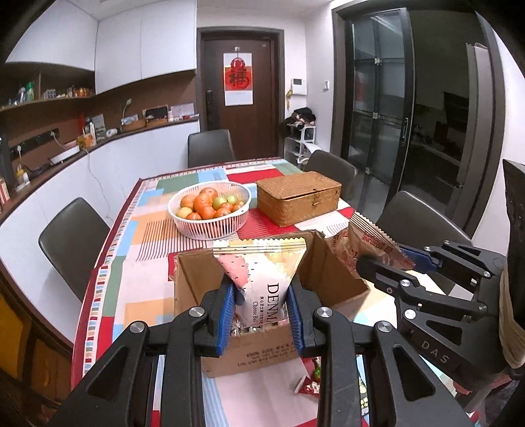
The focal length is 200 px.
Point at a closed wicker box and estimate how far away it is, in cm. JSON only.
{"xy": [298, 197], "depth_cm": 55.5}
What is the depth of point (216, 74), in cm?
176.6
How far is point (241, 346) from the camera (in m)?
0.19
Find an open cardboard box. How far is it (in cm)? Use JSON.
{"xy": [203, 279], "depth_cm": 30.9}
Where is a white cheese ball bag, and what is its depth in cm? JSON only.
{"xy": [262, 279], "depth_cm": 9.8}
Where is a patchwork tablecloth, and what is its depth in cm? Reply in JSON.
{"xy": [147, 210], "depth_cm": 68.7}
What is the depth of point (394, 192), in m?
1.32
